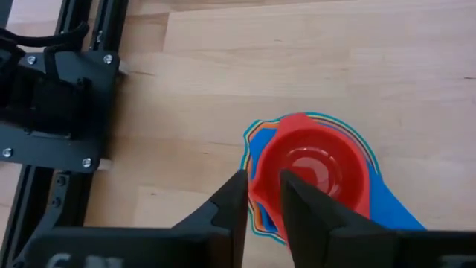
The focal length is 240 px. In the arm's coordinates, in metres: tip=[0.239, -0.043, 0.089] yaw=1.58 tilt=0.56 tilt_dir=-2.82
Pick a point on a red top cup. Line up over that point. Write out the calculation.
Red top cup: pixel (316, 170)
Going straight down, the gripper lands at: (267, 178)
Offset right in the image: about 0.028 m
Offset up in the image: about 0.005 m
Image right, in the arm's axes = (cos(yaw), sin(yaw)) = (cos(1.58), sin(1.58)) = (-0.009, 1.000)
Image up, in the arm's axes = (-sin(yaw), cos(yaw)) = (-1.000, -0.009)
Move = offset right * image right + offset up * image up = 0.028 * (-0.009, 1.000) + 0.005 * (-1.000, -0.009) = (-0.005, 0.028) m
Target = tip + move = (0.239, -0.043) + (-0.005, 0.028) = (0.234, -0.015) m
Length of the move = sqrt((-0.005)^2 + 0.028^2) = 0.028 m
Lined up before the move (within 0.02 m)? 0.028 >= 0.02, so no
